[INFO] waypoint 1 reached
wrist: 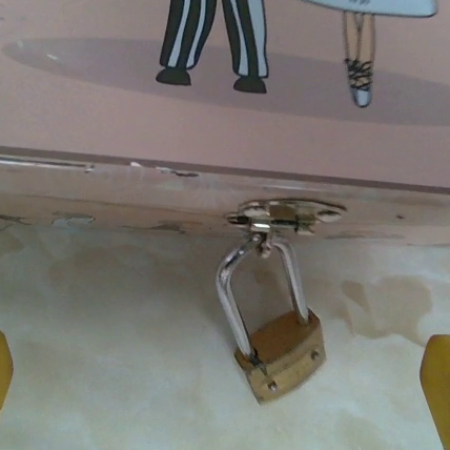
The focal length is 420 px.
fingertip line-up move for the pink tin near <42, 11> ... 33 mm to the left, then 71 mm up
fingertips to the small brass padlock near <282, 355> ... 44 mm
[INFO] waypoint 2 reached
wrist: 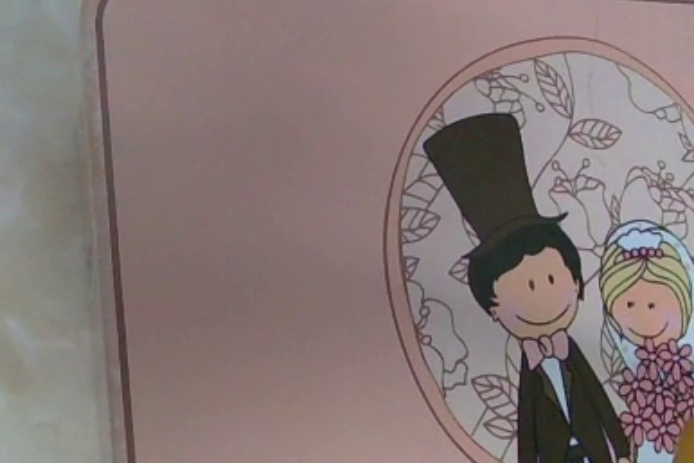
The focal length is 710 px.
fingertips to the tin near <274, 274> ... 58 mm
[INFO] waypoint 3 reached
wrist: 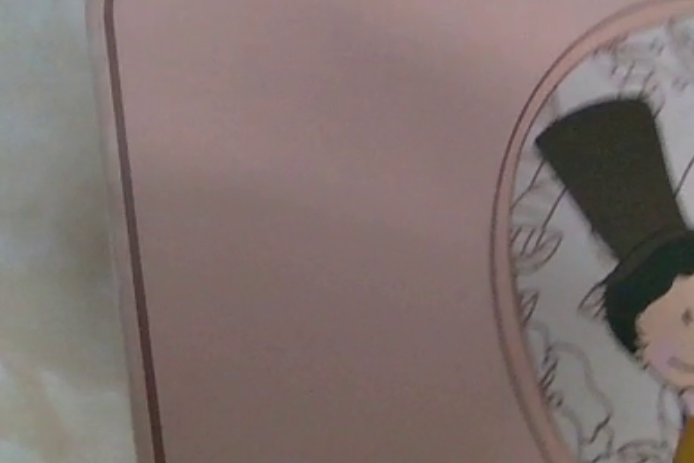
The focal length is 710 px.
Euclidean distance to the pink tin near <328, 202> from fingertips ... 39 mm
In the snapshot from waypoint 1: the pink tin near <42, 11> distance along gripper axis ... 15 mm
